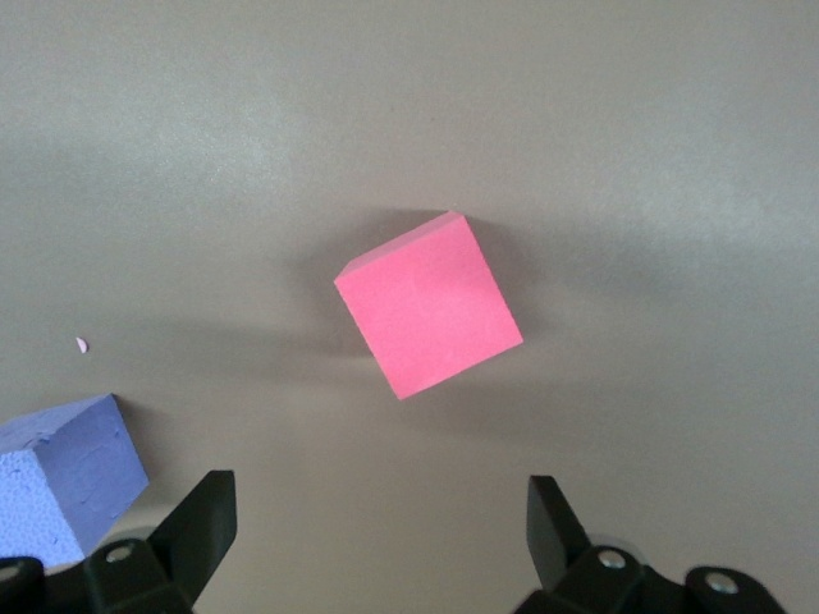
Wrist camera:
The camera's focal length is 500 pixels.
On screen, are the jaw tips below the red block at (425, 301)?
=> Yes
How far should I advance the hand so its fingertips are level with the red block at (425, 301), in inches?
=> ~2 in
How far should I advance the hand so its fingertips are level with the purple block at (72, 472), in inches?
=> ~3 in
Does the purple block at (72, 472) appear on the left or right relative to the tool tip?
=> Left
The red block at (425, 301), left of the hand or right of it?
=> Right
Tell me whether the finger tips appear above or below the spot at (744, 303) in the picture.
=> Below
